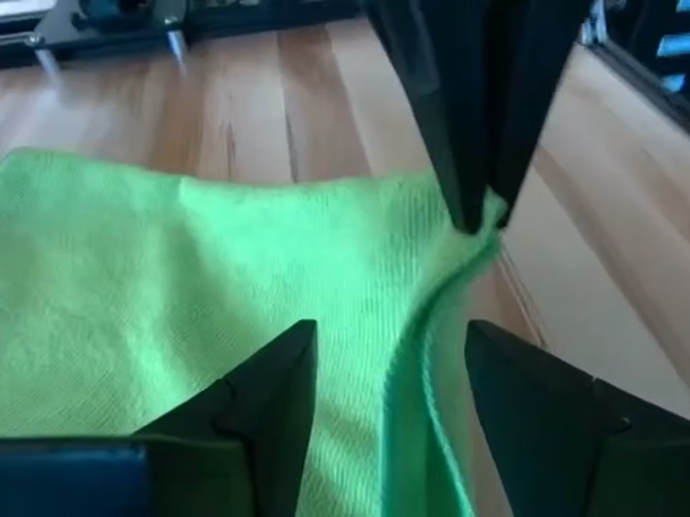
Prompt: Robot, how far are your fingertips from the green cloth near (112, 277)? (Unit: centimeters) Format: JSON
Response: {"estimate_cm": 17.2}

